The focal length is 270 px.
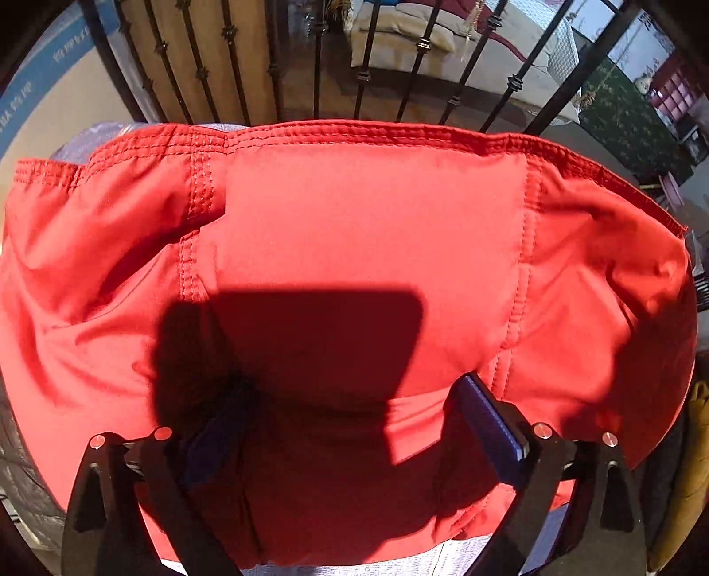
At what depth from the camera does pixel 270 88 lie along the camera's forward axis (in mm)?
628

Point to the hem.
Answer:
[354,133]
